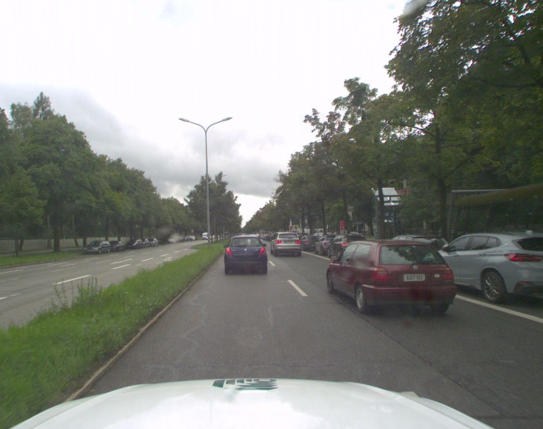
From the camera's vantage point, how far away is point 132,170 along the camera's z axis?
233ft

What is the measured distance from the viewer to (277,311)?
24.9ft

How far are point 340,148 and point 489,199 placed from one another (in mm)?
12765

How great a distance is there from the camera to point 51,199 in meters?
39.2

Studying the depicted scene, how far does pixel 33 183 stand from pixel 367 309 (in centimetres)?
3379

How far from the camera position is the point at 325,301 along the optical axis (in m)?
8.74

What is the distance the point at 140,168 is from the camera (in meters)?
70.6

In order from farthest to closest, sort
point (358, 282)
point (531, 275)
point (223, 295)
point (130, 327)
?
1. point (223, 295)
2. point (531, 275)
3. point (358, 282)
4. point (130, 327)

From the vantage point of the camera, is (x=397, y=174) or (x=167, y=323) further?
(x=397, y=174)

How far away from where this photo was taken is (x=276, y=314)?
724cm

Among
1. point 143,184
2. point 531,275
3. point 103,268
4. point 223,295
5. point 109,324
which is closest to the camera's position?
point 109,324

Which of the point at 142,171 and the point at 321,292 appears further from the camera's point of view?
the point at 142,171

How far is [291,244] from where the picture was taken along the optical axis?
25.3 m

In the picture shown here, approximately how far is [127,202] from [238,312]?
46.3 m

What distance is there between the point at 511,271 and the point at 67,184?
38335 millimetres

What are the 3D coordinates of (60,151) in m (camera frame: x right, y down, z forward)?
(-21.39, -6.27, 37.75)

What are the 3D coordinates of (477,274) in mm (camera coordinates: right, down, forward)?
(4654, 1371, 9300)

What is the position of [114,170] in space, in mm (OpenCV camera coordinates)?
(-22368, -6189, 53538)

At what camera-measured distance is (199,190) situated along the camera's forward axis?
52743 millimetres

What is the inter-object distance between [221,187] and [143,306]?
1836 inches

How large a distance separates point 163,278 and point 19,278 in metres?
10.1

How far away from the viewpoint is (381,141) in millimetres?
18943

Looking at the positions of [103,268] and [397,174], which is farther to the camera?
[397,174]
